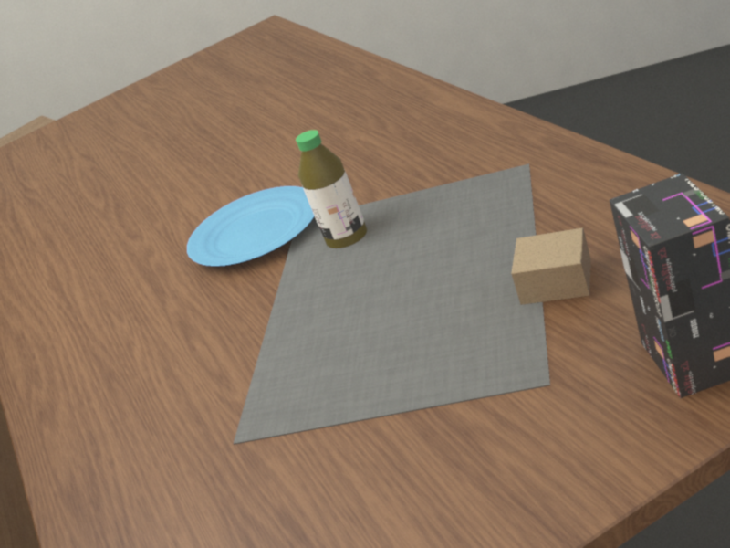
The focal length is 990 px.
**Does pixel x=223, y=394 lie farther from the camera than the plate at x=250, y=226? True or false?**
false

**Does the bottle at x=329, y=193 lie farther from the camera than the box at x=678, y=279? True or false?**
true

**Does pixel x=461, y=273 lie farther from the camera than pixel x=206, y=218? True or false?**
false

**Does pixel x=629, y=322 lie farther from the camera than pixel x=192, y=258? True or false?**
false

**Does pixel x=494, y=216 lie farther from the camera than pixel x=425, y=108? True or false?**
false

